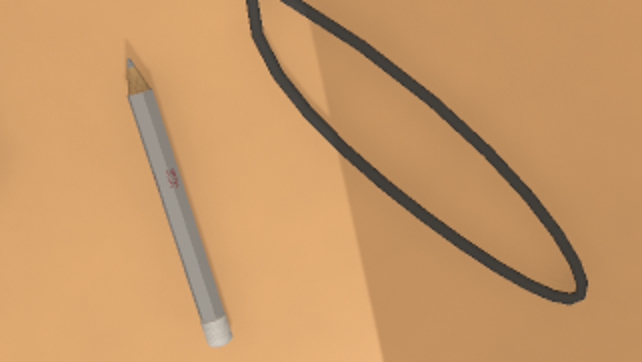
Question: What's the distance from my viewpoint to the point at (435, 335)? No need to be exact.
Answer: About 39 centimeters.

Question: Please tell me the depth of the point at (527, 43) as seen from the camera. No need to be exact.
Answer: 36 centimeters.

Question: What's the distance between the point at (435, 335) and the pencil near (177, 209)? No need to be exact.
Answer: About 11 centimeters, straight-line.

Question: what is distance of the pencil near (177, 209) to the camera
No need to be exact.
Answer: I'd say 38 centimeters.

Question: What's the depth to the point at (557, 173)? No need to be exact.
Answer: It's 37 centimeters away.

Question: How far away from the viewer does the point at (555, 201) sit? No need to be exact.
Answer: Its depth is about 37 centimeters.

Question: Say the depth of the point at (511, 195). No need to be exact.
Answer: The camera is 37 centimeters from the point at (511, 195).

